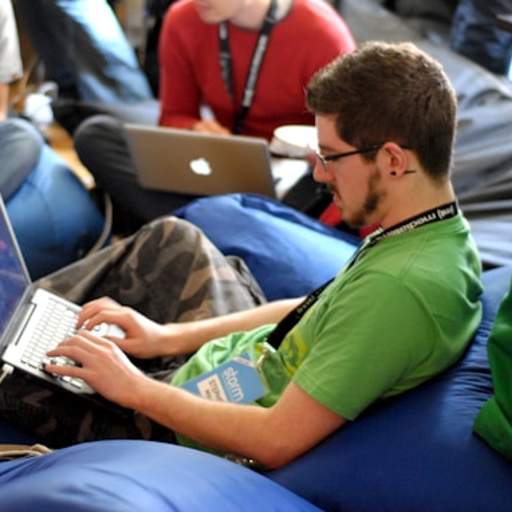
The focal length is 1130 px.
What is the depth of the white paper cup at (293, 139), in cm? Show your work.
Opposite edges: (270, 141), (317, 141)
True size ≈ 11.6 cm
Size in pixels = 317 - 270 = 47 px
Depth = focal length · true size / size in pixels = 1130 · 11.6 / 47 = 278.9 cm
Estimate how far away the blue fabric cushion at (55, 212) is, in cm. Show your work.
Opposite edges: (41, 151), (90, 251)
True size ≈ 30.8 cm
Size in pixels = √((90 - 41)² + (251 - 151)²) = 111 px
Depth = focal length · true size / size in pixels = 1130 · 30.8 / 111 = 313.5 cm
